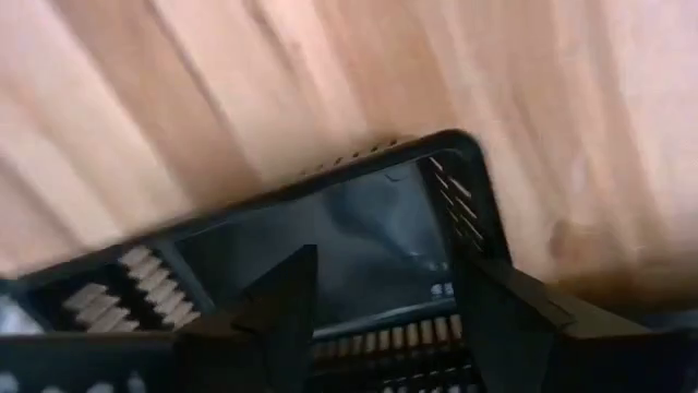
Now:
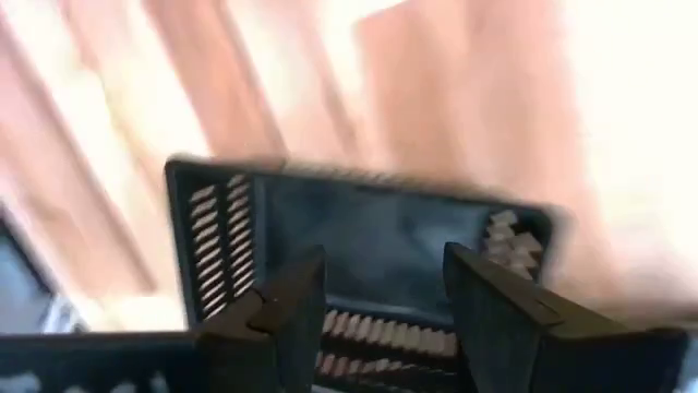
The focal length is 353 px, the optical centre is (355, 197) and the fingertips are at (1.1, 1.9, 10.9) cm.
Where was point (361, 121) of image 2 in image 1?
[299, 47]
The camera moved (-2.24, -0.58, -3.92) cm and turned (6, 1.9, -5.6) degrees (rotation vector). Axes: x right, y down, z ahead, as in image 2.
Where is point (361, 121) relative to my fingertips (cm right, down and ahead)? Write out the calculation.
In image 1: (299, 47)
Lens distortion: small
Corrected for the turn = (299, 47) rotated by (-6, -1.9, 5.6) degrees = (302, 83)
Parallax in x = 302 − 361 = -59 px
Pixels from centre = 302 − 355 = -53 px
Depth = (focal length × move right − pixels from centre × move ahead) / parallax = (353 × (-2.24) − (-53) × (-3.92)) / (-59) = (-790.72 − 207.76) / (-59) = -998.48 / (-59) = 16.9 cm
Right of the camera = (x − centre x) × depth / focal length = (361 − 355) × 16.9 / 353 = 0.3 cm
Down from the camera = (y − centre y) × depth / focal length = (121 − 197) × 16.9 / 353 = -3.6 cm
From the fingertips = (right, down, depth) − fingertips = (0.3, -3.6, 16.9) − (1.1, 1.9, 10.9) = (-0.8, -5.5, 6.0) cm
Between the fingers? no
